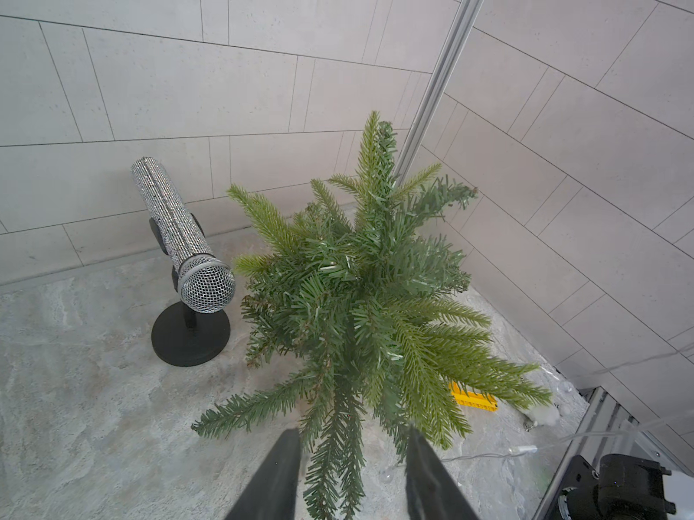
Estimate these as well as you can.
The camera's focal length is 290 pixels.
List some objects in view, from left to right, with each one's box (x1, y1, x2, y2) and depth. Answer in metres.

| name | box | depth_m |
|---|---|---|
| silver rhinestone microphone | [131, 157, 235, 313] | 0.272 |
| black round microphone stand | [149, 218, 230, 367] | 0.455 |
| green artificial pine plant | [192, 112, 550, 519] | 0.245 |

